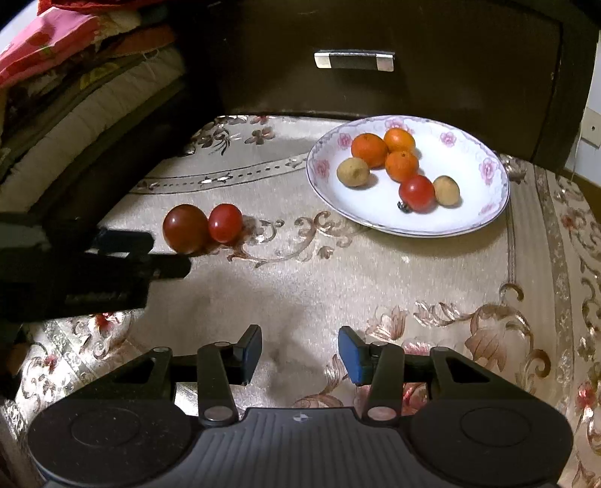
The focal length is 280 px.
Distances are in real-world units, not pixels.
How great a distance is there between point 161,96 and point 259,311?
0.381 m

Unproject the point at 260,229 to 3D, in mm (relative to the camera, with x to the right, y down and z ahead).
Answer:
(-36, -30, 236)

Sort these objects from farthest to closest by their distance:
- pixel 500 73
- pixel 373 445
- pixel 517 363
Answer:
pixel 500 73
pixel 517 363
pixel 373 445

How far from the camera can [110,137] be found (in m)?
0.283

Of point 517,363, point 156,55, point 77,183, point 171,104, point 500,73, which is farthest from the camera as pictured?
point 171,104

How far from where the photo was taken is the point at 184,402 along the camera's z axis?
0.482 ft

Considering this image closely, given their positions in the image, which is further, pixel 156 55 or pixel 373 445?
pixel 156 55

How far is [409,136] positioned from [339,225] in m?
0.118

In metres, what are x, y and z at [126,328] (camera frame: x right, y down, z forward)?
(-0.144, 0.052, 0.191)

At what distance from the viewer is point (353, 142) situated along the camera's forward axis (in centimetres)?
24.6

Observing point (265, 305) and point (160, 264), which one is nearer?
point (160, 264)

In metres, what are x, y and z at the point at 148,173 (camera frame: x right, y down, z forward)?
(-0.216, -0.128, 0.334)

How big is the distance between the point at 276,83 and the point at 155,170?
204 millimetres

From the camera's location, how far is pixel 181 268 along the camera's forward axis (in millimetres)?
171

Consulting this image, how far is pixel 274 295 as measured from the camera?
195mm

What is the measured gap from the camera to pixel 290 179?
27.1 cm

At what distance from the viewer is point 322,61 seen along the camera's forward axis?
248 millimetres

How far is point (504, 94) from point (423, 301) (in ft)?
0.800

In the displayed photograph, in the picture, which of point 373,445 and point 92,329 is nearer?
point 373,445

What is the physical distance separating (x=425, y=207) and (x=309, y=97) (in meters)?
0.224

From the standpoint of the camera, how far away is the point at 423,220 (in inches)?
8.06

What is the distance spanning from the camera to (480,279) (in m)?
0.172

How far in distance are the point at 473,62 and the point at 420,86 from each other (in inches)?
2.77
